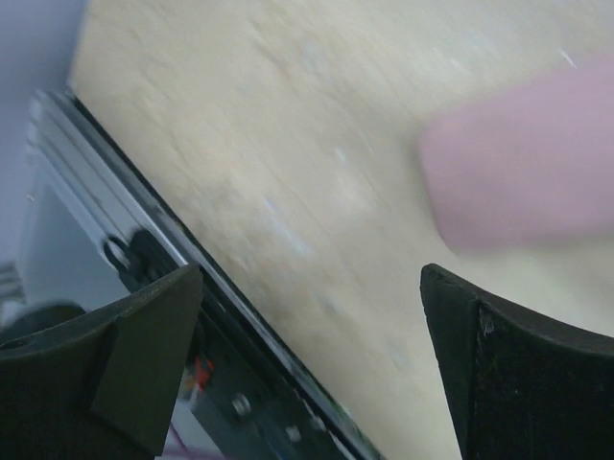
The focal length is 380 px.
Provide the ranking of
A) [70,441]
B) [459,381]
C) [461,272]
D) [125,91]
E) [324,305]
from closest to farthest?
[70,441]
[459,381]
[461,272]
[324,305]
[125,91]

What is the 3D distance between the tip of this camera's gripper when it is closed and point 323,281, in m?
0.118

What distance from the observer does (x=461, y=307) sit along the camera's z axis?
0.360ft

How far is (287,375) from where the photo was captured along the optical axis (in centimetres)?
30.2

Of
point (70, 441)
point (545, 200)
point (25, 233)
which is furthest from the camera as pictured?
point (25, 233)

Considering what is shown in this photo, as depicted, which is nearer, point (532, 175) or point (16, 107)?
point (532, 175)

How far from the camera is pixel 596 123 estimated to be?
0.169m

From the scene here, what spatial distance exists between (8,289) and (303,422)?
0.484 m

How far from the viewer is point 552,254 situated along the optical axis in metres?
0.189

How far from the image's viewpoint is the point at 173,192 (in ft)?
1.087

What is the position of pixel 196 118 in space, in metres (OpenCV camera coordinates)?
(-0.093, -0.093, 0.299)

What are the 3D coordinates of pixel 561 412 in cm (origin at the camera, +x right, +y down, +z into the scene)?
(4.4, 3.1, 6.5)

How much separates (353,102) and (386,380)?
184 mm

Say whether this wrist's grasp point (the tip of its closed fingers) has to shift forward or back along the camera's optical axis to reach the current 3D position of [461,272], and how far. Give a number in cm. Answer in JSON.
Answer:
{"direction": "forward", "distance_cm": 6.5}

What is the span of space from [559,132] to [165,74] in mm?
284

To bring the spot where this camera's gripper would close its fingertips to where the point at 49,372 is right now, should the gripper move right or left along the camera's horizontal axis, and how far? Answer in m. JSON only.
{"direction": "left", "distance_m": 0.044}

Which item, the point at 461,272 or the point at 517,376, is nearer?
the point at 517,376

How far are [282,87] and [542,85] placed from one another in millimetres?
152

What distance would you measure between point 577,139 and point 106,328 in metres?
0.204

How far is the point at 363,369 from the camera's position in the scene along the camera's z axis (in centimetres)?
26.4

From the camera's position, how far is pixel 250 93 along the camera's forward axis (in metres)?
0.267

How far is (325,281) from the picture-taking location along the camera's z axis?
0.266 m

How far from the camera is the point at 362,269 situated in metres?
0.248

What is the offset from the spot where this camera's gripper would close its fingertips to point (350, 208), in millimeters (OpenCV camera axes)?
(25, -33, 94)

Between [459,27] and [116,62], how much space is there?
29.6 cm

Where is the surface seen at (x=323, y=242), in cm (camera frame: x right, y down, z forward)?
(0.7, 0.5, 26.0)

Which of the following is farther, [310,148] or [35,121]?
[35,121]
